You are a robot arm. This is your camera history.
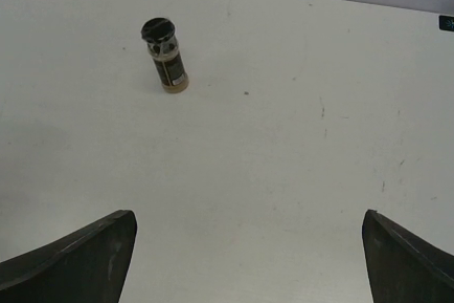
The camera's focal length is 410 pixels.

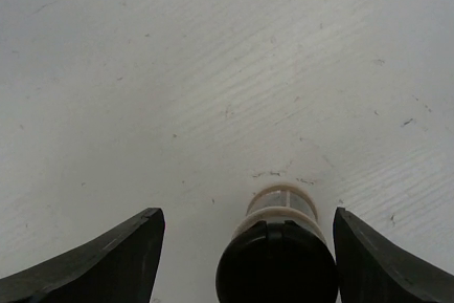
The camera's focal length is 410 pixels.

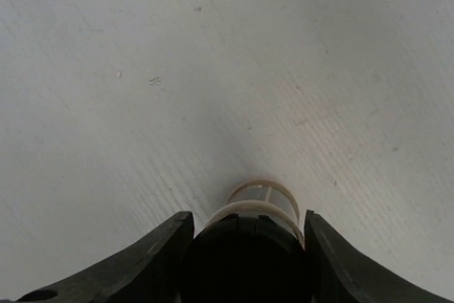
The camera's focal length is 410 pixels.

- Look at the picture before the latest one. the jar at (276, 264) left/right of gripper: right
